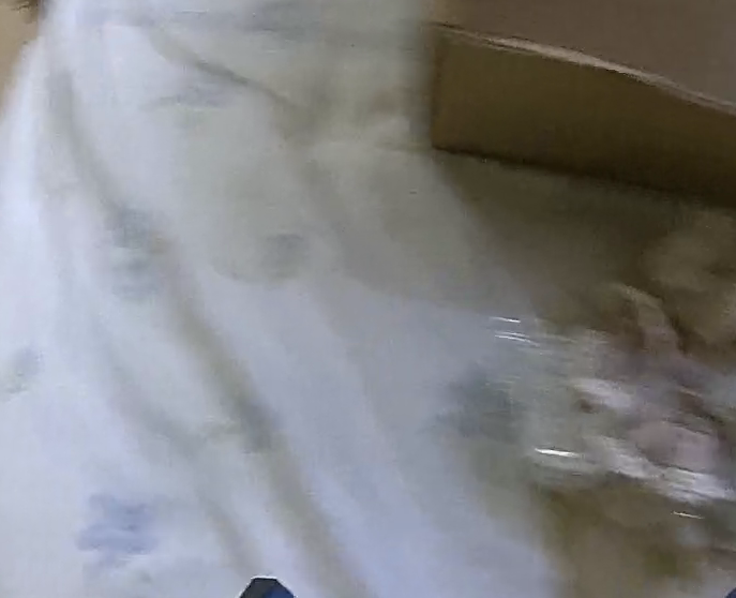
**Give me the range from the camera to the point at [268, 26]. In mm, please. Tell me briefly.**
240 millimeters, roughly.

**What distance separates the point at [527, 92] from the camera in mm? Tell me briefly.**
Roughly 144 millimeters.

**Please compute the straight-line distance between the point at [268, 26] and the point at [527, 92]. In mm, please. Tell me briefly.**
Straight line: 135 millimeters.

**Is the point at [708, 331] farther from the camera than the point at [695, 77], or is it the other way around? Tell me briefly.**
the point at [695, 77]

